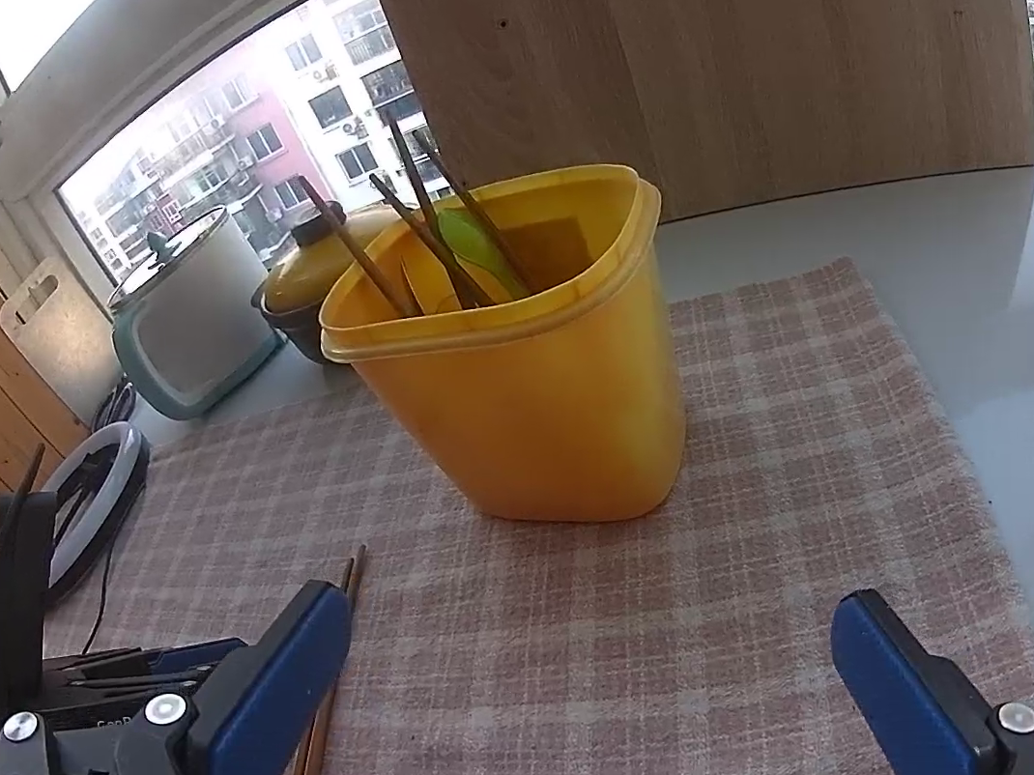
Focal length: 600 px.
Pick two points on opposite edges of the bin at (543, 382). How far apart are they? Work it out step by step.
True size ≈ 17.1 cm
Edges: (480, 187), (518, 520)
Size in the image = √((518 − 480)² + (520 − 187)²) = 335 px
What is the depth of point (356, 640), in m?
0.286
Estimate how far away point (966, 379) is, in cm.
28.3
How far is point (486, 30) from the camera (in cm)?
39.4
